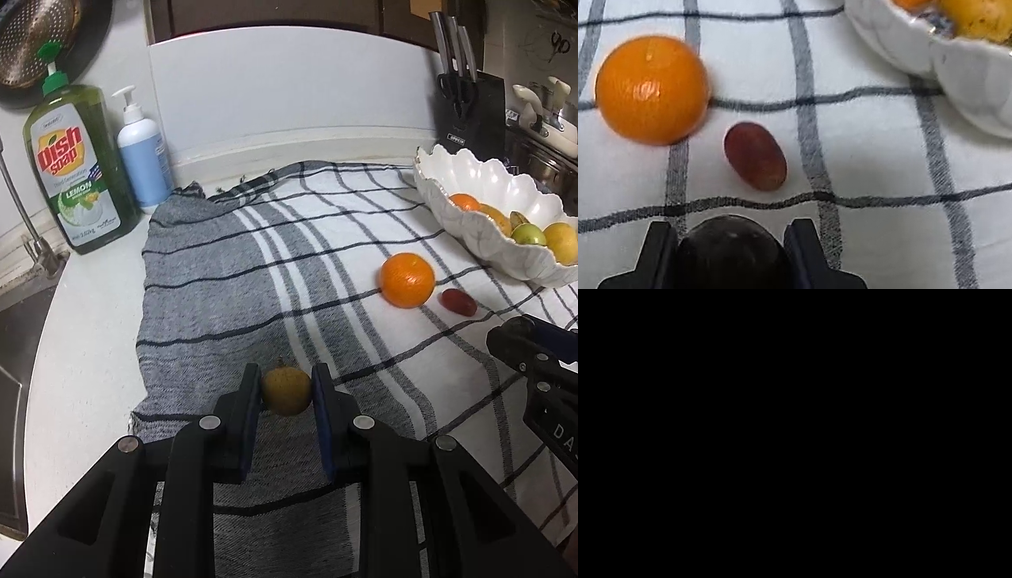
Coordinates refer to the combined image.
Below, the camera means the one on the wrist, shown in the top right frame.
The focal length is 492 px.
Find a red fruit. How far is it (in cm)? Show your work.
Location: (755, 155)
Edges: (735, 125), (776, 190)
Size in pixels = sqrt((776 - 735)^2 + (190 - 125)^2) = 77 px
Actual size: about 2.9 cm
Distance = focal length * actual size / size in pixels = 492 * 2.9 / 77 = 18.5 cm
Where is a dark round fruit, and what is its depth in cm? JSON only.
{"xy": [732, 272], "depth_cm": 10.4}
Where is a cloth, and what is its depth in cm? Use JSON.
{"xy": [1001, 236], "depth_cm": 16.3}
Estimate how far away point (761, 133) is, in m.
0.19
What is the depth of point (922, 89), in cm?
21.6
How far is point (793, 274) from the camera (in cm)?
10.1
